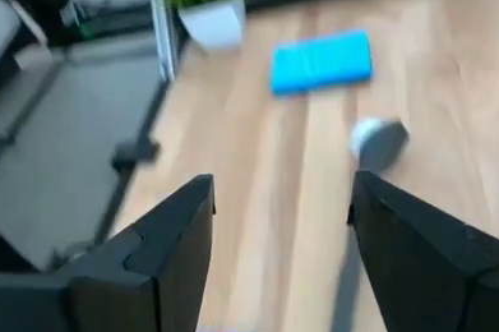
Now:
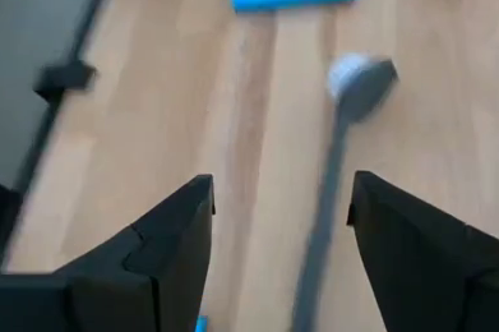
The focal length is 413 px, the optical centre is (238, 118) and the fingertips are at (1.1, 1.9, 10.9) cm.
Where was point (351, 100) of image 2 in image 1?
[369, 154]
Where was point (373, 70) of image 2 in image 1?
[385, 129]
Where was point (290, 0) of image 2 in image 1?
[318, 83]
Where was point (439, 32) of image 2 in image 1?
[445, 102]
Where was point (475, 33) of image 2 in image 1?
[475, 100]
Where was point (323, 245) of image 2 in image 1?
[353, 278]
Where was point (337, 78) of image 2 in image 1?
[357, 138]
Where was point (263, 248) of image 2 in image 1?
[302, 282]
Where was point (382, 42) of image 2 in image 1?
[395, 111]
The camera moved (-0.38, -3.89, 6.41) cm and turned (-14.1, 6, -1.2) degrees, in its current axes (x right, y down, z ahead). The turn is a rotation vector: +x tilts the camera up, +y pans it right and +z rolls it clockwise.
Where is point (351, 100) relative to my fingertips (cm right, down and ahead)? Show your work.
Match in image 1: (369, 154)
Lens distortion: small
Corrected for the turn = (369, 154) rotated by (14.1, -6, 1.2) degrees = (324, 54)
Parallax in y = 54 - 100 = -46 px
Pixels from centre = 54 - 118 = -64 px
Depth = (focal length * move down - pixels from centre * move ahead) / parallax = (413 * (-3.89) - (-64) * 6.41) / (-46) = (-1606.57 - (-410.24)) / (-46) = -1196.33 / (-46) = 26.0 cm
Right of the camera = (x - centre x) * depth / focal length = (351 - 238) * 26.0 / 413 = 7.1 cm
Down from the camera = (y - centre y) * depth / focal length = (100 - 118) * 26.0 / 413 = -1.1 cm
Offset = (right, down, depth) - fingertips = (7.1, -1.1, 26.0) - (1.1, 1.9, 10.9) = (6.0, -3.0, 15.1) cm
If I closed now, would that point be between the fingertips? no
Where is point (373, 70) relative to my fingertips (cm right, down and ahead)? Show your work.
Match in image 1: (385, 129)
Lens distortion: small
Corrected for the turn = (385, 129) rotated by (14.1, -6, 1.2) degrees = (341, 30)
Parallax in y = 30 - 70 = -40 px
Pixels from centre = 30 - 118 = -88 px
Depth = (focal length * move down - pixels from centre * move ahead) / parallax = (413 * (-3.89) - (-88) * 6.41) / (-40) = (-1606.57 - (-564.08)) / (-40) = -1042.49 / (-40) = 26.1 cm
Right of the camera = (x - centre x) * depth / focal length = (373 - 238) * 26.1 / 413 = 8.5 cm
Down from the camera = (y - centre y) * depth / focal length = (70 - 118) * 26.1 / 413 = -3.0 cm
Offset = (right, down, depth) - fingertips = (8.5, -3.0, 26.1) - (1.1, 1.9, 10.9) = (7.4, -4.9, 15.2) cm
If I closed now, would that point be between the fingertips? no
